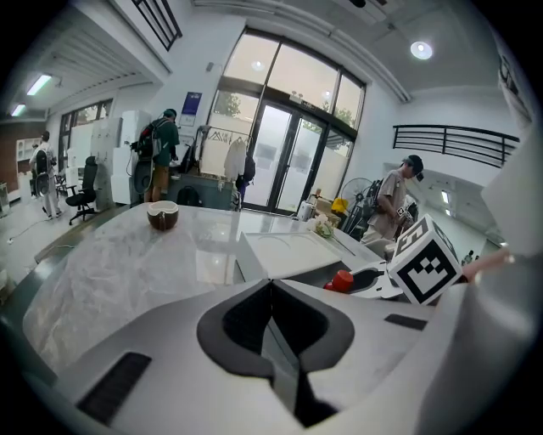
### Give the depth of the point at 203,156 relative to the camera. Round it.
I'd estimate 2.3 m.

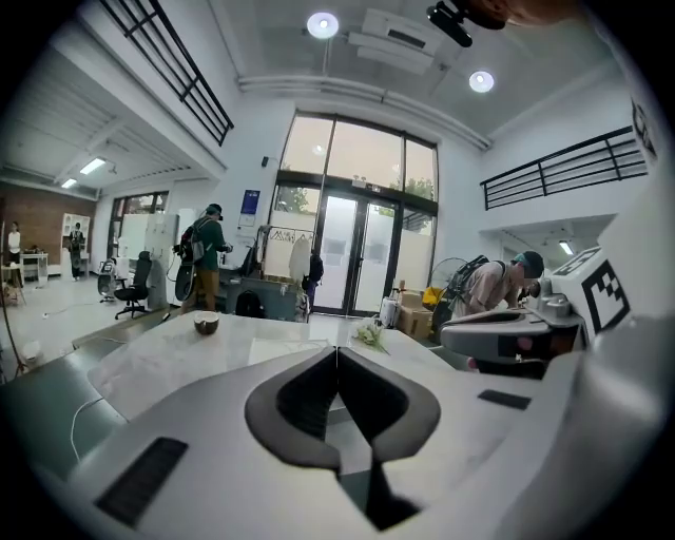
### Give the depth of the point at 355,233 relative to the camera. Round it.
I'd estimate 3.1 m.

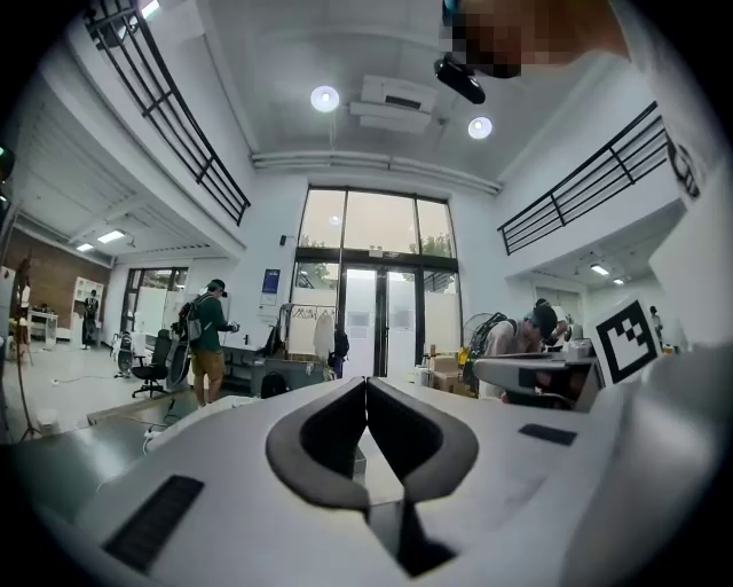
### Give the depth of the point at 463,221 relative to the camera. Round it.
I'd estimate 3.7 m.

